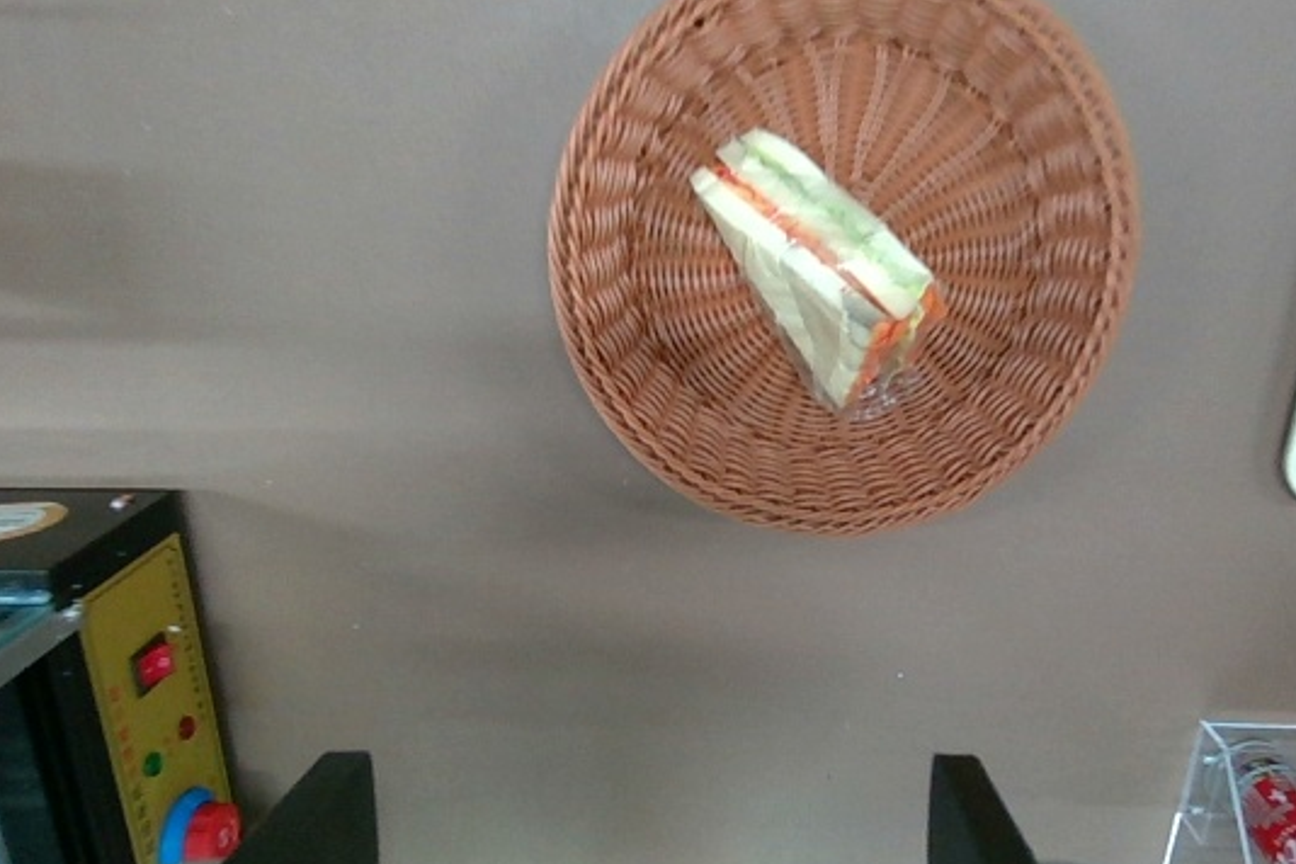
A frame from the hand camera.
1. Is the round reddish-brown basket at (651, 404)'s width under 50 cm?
yep
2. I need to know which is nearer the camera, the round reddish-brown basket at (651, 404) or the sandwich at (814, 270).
sandwich
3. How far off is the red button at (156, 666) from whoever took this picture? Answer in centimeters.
53.7
